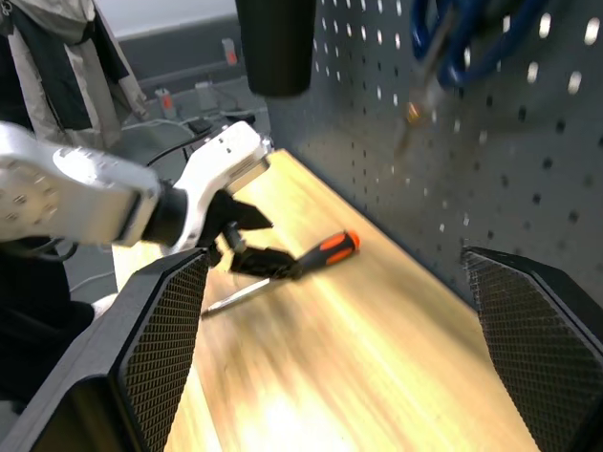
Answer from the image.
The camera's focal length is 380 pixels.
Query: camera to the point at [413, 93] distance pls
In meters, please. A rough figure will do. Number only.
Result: 0.29
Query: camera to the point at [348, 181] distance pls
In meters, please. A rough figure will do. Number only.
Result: 0.46
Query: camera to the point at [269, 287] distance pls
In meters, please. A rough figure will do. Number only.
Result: 0.39
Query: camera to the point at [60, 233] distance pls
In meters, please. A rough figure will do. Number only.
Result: 0.23
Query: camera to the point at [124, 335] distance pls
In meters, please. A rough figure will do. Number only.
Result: 0.06
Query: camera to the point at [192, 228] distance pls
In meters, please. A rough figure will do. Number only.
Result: 0.27
